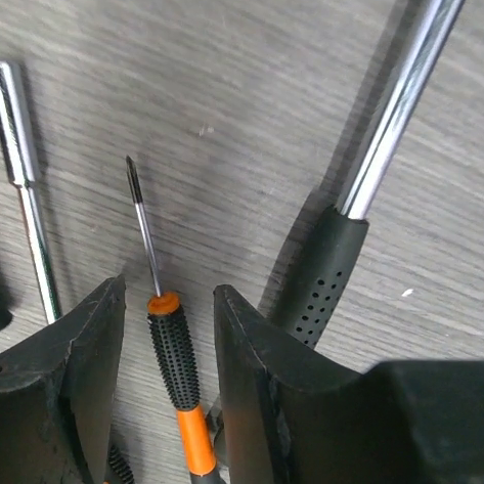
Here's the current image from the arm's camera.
Jaw opening for the ribbed grip at (x=169, y=327), in inches?
That'd be about 0.5 in.

